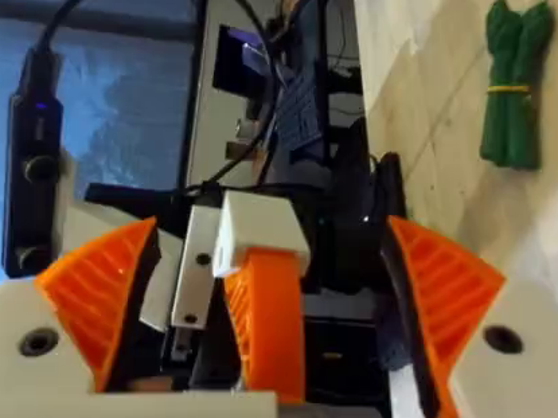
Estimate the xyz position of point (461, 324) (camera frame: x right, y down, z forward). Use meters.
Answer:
(0.043, 0.028, 0.120)

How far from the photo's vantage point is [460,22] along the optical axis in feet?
1.253

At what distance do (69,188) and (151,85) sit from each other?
6.873 feet

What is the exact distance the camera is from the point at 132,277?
131mm

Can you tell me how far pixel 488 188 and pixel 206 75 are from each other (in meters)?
2.088

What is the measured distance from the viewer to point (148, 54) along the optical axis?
7.537 ft

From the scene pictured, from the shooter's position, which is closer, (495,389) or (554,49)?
(495,389)

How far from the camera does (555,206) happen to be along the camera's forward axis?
26.9 centimetres

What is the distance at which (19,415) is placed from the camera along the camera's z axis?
8.7 centimetres

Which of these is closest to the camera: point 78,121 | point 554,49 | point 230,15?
point 554,49

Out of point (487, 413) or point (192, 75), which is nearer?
point (487, 413)

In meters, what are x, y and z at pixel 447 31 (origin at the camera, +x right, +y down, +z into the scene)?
(0.136, -0.144, 0.402)

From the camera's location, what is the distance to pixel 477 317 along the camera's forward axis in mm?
121

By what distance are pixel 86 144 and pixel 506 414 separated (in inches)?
87.54

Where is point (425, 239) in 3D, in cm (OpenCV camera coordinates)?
(4.5, 0.9, 15.3)

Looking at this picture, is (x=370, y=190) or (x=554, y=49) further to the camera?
(x=370, y=190)

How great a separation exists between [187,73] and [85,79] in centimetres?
46.5

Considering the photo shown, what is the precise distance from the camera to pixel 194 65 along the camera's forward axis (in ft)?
7.613

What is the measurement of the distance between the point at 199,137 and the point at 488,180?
191.3 cm

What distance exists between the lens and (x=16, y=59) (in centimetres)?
212.9

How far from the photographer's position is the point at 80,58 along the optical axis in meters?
2.228

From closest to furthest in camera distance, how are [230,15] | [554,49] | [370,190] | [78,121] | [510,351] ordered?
1. [510,351]
2. [554,49]
3. [370,190]
4. [78,121]
5. [230,15]

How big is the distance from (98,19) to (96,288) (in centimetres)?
250.7
